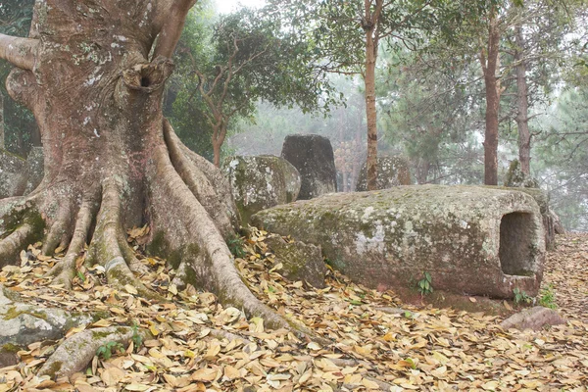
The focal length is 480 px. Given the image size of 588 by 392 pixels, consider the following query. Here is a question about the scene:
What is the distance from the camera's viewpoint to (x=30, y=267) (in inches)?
187

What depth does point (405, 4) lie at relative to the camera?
1226cm

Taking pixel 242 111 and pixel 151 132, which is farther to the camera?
pixel 242 111

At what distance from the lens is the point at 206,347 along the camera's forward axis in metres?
3.44

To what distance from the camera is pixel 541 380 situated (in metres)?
4.13

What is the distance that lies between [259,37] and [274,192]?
8784mm

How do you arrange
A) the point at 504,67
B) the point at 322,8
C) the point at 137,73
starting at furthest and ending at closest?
the point at 504,67
the point at 322,8
the point at 137,73

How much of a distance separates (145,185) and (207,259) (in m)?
1.74

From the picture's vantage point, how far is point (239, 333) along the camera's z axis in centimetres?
369

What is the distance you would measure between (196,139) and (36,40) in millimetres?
13826

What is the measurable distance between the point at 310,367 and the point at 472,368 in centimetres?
181

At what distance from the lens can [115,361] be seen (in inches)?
121

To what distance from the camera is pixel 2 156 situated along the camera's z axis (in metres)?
11.2

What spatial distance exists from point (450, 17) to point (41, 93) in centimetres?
871

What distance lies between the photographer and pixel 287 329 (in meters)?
3.82

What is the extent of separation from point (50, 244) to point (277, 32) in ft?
45.0

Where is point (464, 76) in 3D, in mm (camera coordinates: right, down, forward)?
(8334, -5836, 23656)

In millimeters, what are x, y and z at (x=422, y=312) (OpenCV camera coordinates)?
(1489, 1342, 5578)

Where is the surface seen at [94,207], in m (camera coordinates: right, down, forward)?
(-2.34, 0.13, 5.66)

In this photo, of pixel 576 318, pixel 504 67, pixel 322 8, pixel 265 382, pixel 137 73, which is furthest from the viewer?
pixel 504 67

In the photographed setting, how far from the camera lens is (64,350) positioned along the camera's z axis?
9.65 ft

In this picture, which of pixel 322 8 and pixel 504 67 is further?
pixel 504 67

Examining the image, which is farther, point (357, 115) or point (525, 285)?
point (357, 115)
